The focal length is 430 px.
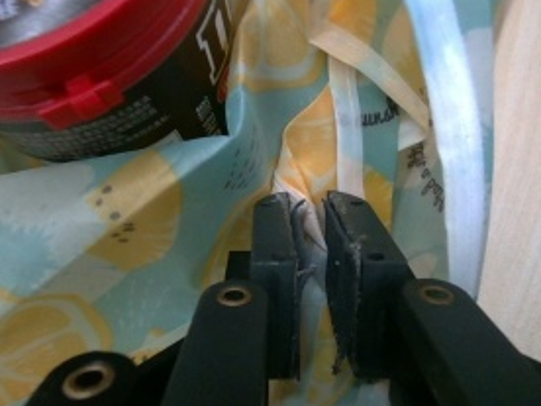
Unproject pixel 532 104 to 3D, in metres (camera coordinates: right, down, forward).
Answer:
(0.083, -0.031, 0.133)

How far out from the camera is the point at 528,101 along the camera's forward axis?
0.13 metres

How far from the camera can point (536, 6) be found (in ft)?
0.46

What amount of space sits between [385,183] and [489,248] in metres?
0.04

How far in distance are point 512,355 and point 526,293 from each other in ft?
0.25

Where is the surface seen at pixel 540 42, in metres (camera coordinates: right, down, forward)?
(0.089, -0.053, 0.138)

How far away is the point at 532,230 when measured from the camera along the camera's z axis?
124 millimetres

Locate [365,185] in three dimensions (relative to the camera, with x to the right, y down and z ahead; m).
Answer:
(0.024, -0.005, 0.109)

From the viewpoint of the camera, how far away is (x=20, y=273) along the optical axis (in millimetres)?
86

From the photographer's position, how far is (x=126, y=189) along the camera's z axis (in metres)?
0.09

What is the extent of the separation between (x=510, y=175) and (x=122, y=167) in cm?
11.1

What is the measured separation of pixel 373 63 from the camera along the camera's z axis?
10.7cm

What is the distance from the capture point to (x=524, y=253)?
123mm

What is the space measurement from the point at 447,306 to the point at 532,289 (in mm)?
73

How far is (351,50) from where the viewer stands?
0.11 m

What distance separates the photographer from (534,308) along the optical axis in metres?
0.12
